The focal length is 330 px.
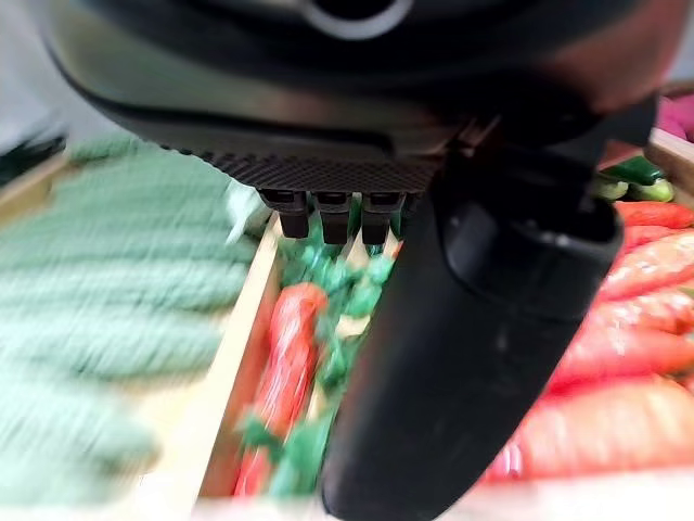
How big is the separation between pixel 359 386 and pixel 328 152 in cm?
5.0

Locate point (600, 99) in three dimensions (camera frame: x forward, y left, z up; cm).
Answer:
(4.5, -3.2, 2.4)

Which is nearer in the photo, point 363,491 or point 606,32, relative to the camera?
point 606,32

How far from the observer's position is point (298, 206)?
137 mm

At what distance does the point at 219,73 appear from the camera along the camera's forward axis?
0.141ft

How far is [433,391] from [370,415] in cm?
1.7

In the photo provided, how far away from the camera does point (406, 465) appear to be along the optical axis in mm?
76

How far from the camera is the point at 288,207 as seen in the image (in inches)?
5.41

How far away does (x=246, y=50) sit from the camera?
0.133ft

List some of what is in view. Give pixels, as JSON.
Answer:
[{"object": "carrot", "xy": [286, 346]}]

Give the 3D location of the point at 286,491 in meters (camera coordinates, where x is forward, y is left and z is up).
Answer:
(0.140, 0.032, -0.091)

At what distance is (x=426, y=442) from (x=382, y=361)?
2.1 cm

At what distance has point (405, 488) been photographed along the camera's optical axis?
0.082 metres

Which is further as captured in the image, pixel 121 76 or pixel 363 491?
pixel 363 491

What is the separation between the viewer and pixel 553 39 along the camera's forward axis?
0.126ft

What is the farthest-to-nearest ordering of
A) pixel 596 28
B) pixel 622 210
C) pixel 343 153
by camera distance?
pixel 622 210 > pixel 343 153 > pixel 596 28

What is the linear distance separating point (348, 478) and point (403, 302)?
6.0 cm

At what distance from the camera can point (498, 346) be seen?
54 millimetres
